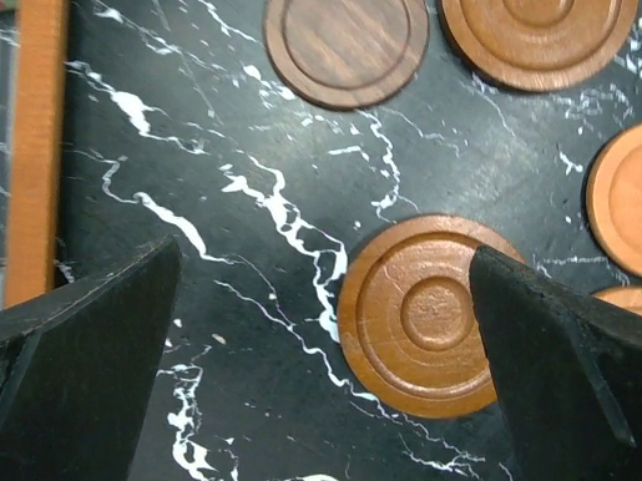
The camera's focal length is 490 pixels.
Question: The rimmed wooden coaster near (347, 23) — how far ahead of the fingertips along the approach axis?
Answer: 16.0cm

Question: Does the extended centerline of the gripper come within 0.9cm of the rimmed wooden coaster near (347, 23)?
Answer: No

